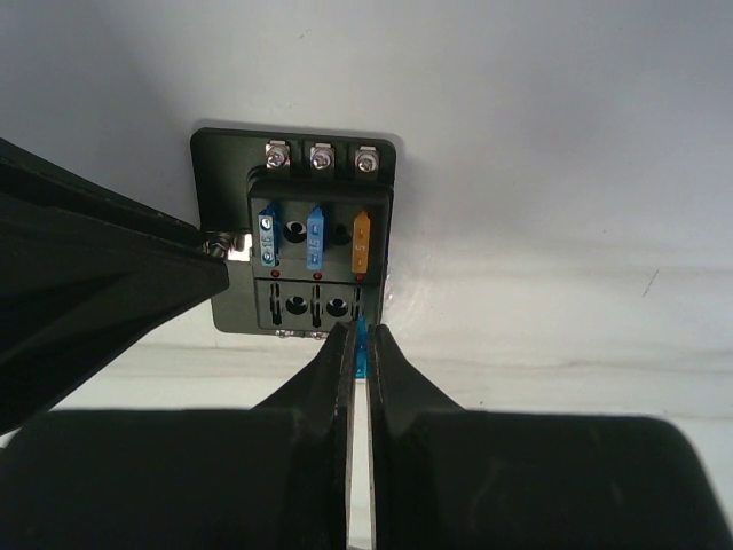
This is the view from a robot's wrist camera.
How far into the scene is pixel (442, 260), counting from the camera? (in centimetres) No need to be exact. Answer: It's 18 cm away.
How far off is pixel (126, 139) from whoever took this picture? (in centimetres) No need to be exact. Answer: Approximately 16 cm.
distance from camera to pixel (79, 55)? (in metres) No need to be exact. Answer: Its depth is about 0.15 m.
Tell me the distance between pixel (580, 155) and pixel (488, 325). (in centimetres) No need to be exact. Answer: About 8 cm.
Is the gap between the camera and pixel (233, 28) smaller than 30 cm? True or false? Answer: True.
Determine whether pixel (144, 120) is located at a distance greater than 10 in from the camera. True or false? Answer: False.
